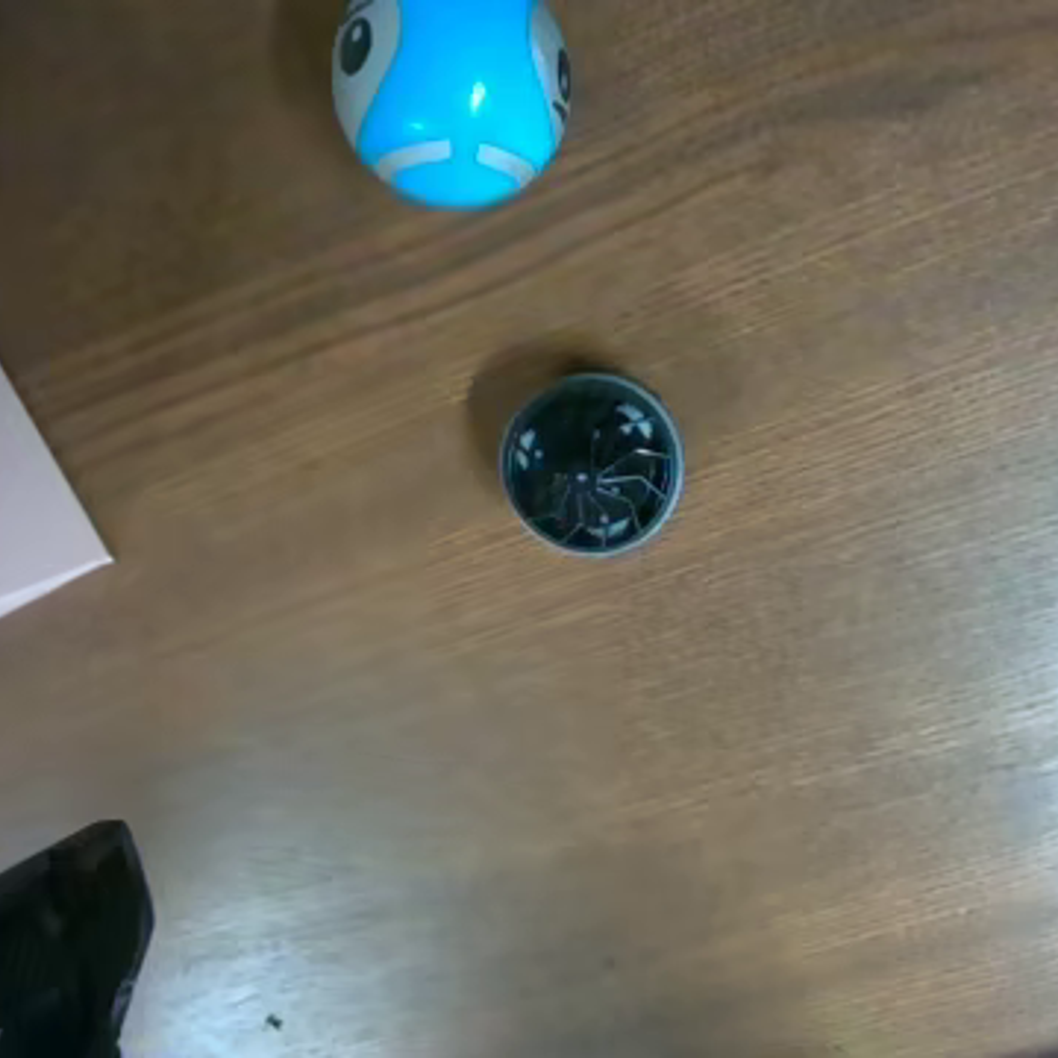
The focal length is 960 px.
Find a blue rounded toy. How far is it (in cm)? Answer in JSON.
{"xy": [448, 63], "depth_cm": 21.9}
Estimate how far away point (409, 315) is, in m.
0.292
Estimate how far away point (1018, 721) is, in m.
0.294
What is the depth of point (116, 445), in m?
0.314
